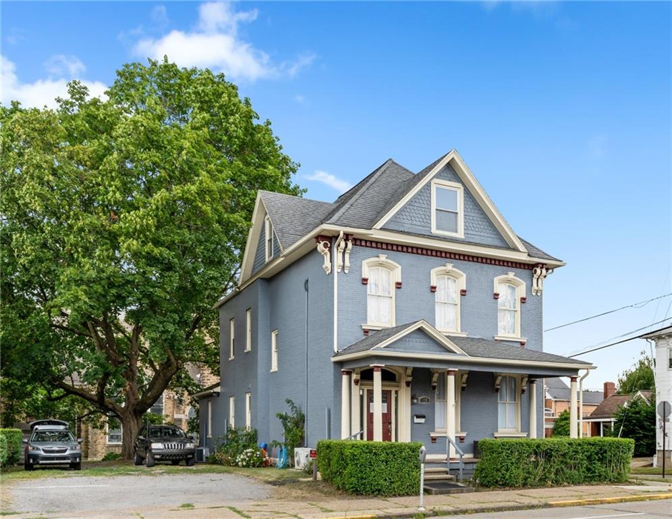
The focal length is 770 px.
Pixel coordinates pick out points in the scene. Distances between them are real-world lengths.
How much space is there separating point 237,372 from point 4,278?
9.98 meters

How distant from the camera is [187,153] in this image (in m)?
30.2

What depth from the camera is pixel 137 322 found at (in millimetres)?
30766

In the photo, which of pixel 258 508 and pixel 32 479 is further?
pixel 32 479

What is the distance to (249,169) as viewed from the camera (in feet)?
113

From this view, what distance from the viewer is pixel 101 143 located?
1188 inches

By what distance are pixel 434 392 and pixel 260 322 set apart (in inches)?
300

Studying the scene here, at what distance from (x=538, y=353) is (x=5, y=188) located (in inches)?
815

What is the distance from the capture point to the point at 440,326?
81.0 ft

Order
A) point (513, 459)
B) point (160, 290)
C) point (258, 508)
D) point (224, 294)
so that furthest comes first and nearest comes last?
point (224, 294), point (160, 290), point (513, 459), point (258, 508)

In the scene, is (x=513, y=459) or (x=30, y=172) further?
(x=30, y=172)

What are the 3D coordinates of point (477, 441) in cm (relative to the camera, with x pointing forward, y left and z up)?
(2403, -442, -568)

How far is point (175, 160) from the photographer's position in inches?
1185

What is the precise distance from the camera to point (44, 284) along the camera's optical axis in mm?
30719

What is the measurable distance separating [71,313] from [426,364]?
13.7m

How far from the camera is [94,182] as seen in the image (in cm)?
2983

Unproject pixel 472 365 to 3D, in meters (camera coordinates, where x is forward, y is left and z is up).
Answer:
(22.00, -3.91, -3.04)

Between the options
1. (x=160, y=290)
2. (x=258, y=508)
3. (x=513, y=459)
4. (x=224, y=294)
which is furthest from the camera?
(x=224, y=294)

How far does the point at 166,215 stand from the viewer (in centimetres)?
2977

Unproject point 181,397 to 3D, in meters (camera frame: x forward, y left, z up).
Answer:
(42.34, 8.53, -7.56)

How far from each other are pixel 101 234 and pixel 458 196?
13.7m

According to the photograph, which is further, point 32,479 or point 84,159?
point 84,159

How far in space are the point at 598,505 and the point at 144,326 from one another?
1827cm
